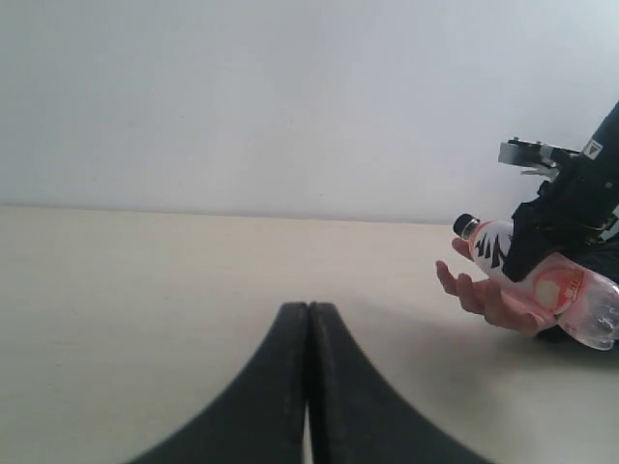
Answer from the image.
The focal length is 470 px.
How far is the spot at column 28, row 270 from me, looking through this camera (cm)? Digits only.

49.6

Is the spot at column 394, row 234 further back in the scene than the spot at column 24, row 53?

yes

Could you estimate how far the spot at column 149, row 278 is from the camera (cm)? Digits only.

53.3

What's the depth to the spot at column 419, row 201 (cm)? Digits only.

94.4

